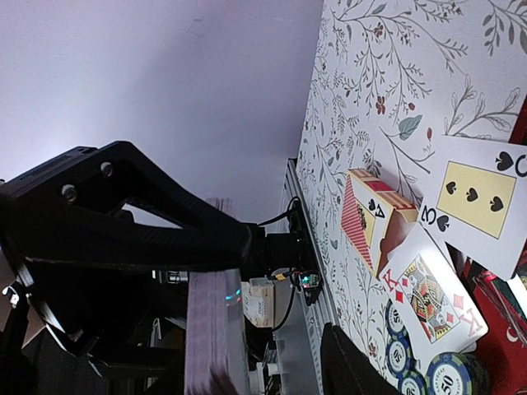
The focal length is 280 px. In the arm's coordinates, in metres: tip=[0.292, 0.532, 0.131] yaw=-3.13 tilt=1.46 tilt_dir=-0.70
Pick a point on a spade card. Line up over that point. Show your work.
Spade card: pixel (473, 207)
Spot straight below the gripper: (490, 297)
Gap right in the image ≈ -0.003 m
Gap up in the image ≈ 0.050 m
Image right, in the arm's axes = (cos(yaw), sin(yaw)) = (cos(-3.13), sin(-3.13)) = (-1.000, -0.012)
Image up, in the arm's axes = (-sin(yaw), cos(yaw)) = (0.012, -1.000)
Move = gap right × image right + gap up × image up = -0.003 × (-1.000, -0.012) + 0.050 × (0.012, -1.000) = (0.004, -0.050) m
Target = tip + move = (0.292, 0.532) + (0.004, -0.050) = (0.296, 0.482) m
Distance to move = √(0.004² + (-0.050)²) = 0.050 m
Lined up before the move (within 0.02 m)? 0.050 ≥ 0.02, so no
